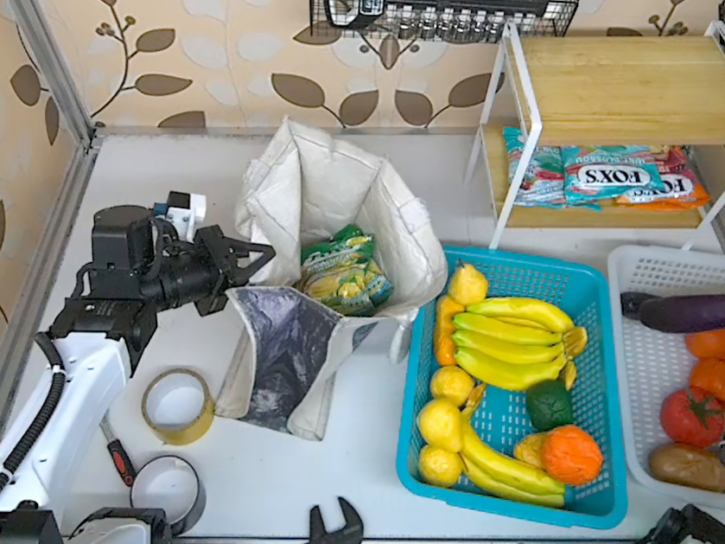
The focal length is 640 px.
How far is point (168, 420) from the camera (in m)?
0.90
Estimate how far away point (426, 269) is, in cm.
82.0
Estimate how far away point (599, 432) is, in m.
0.79
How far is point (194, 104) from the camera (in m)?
1.22
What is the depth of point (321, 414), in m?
0.89
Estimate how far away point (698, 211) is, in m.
0.90
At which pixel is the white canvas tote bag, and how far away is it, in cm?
(359, 255), 91.6 cm
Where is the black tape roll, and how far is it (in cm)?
(180, 528), 79.6 cm
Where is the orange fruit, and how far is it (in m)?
(570, 454), 0.757 m
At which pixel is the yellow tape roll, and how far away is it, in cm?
(193, 434), 86.8 cm
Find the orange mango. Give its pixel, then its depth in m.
(447, 306), 0.936 m
